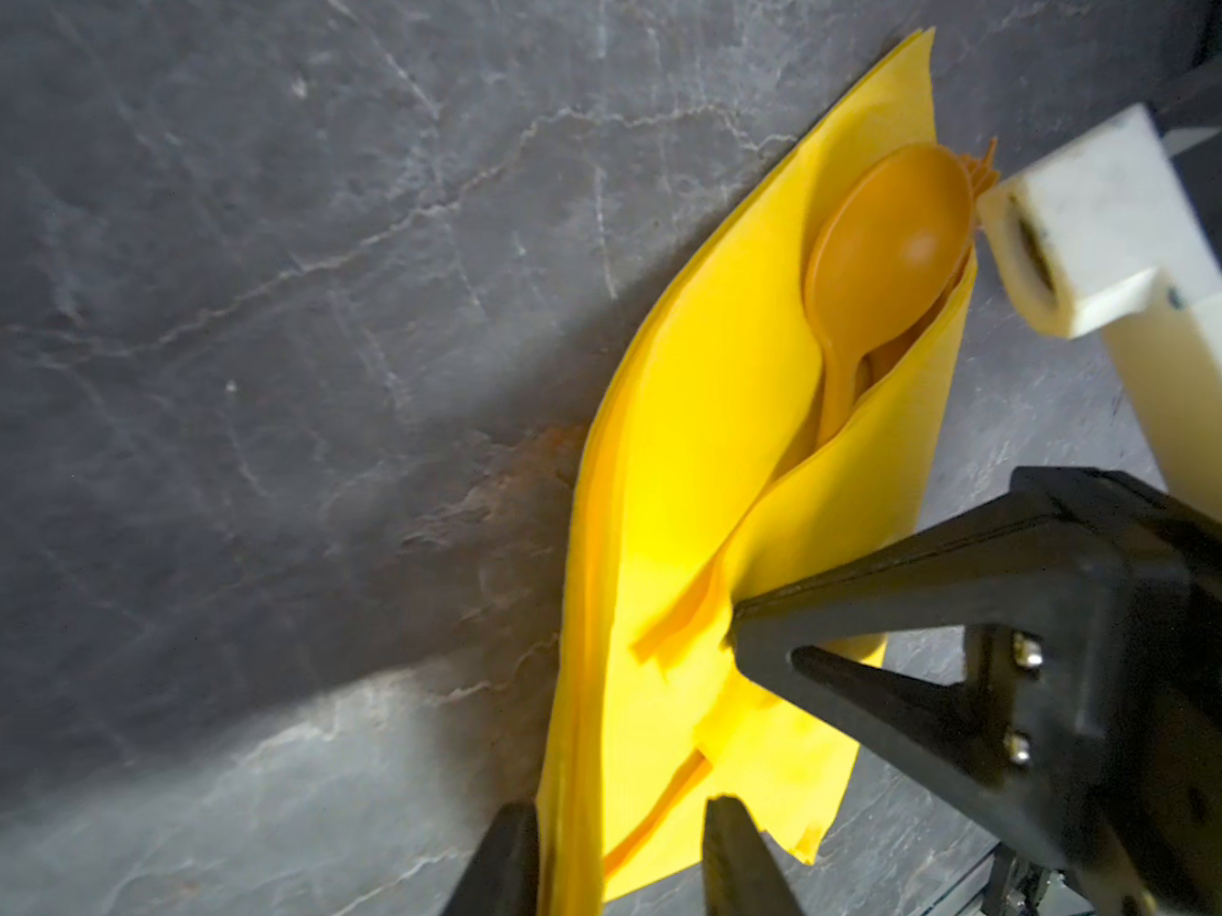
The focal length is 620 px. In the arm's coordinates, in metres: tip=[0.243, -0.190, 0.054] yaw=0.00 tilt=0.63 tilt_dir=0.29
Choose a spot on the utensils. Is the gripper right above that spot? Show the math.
Utensils: pixel (655, 814)
Going straight down, the gripper lands at: (596, 836)
Error right in the picture ≈ 0.044 m
Error up in the picture ≈ -0.049 m (as if seen from straight overhead; perspective puts the point's pixel above the landing spot)
Picture right, in the arm's axes = (cos(yaw), sin(yaw)) = (cos(0.00), sin(0.00)) = (1.000, 0.000)
Picture up, in the arm's axes = (-sin(yaw), cos(yaw)) = (0.000, 1.000)
Move = error right * picture right + error up * picture up = 0.044 * (1.000, 0.000) + (-0.049) * (0.000, 1.000) = (0.044, -0.049) m
Goal = tip + move = (0.243, -0.190) + (0.044, -0.049) = (0.287, -0.239) m
Distance to move = sqrt(0.044^2 + (-0.049)^2) = 0.066 m
Lined up (within 0.02 m)? 0.066 >= 0.02, so no
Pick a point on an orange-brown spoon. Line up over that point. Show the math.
Orange-brown spoon: pixel (884, 242)
Going straight down, the gripper lands at: (596, 836)
Error right in the picture ≈ 0.097 m
Error up in the picture ≈ 0.085 m
Picture right, in the arm's axes = (cos(yaw), sin(yaw)) = (cos(0.00), sin(0.00)) = (1.000, 0.000)
Picture up, in the arm's axes = (-sin(yaw), cos(yaw)) = (0.000, 1.000)
Move = error right * picture right + error up * picture up = 0.097 * (1.000, 0.000) + 0.085 * (0.000, 1.000) = (0.097, 0.085) m
Goal = tip + move = (0.243, -0.190) + (0.097, 0.085) = (0.340, -0.105) m
Distance to move = sqrt(0.097^2 + 0.085^2) = 0.129 m
Lined up to begin with (within 0.02 m)? 0.129 >= 0.02, so no
